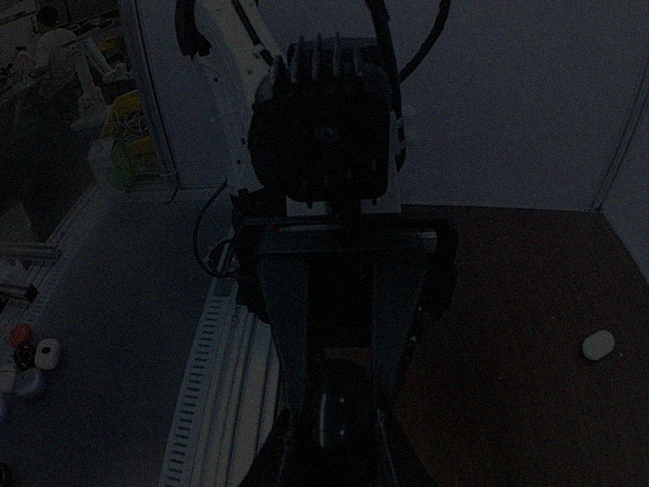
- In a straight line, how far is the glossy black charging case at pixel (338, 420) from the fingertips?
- 1.1 centimetres
